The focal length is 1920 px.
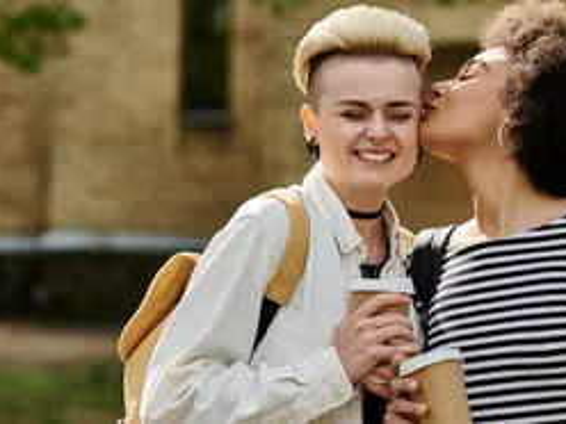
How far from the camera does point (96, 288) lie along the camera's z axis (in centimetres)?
2419

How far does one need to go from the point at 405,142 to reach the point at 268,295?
0.38 metres

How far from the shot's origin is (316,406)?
3350mm

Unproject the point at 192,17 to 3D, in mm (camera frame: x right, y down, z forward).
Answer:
(-1145, -2480, 24429)

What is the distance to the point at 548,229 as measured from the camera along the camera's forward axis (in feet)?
11.5

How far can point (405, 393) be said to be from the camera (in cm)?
337

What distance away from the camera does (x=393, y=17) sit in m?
3.46

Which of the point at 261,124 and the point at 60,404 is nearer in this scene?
the point at 60,404

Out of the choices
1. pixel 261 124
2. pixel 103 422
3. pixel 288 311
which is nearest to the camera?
pixel 288 311

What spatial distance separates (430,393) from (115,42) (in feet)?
69.3

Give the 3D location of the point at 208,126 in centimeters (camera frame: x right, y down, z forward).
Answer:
(-92, -106, 2391)

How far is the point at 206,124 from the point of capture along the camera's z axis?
2394cm

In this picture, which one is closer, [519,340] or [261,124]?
[519,340]

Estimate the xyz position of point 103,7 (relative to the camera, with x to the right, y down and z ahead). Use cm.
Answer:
(-225, -257, 2422)

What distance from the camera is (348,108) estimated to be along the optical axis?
11.4ft

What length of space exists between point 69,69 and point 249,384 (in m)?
21.4

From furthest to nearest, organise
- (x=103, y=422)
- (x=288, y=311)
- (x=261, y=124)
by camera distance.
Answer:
(x=261, y=124) → (x=103, y=422) → (x=288, y=311)

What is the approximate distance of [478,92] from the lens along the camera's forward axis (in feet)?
11.8

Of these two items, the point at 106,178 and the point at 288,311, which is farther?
the point at 106,178

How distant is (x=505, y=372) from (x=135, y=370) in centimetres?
67

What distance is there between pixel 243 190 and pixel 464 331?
1994cm

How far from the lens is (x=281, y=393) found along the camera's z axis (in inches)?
131

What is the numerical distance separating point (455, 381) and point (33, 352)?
56.0 ft
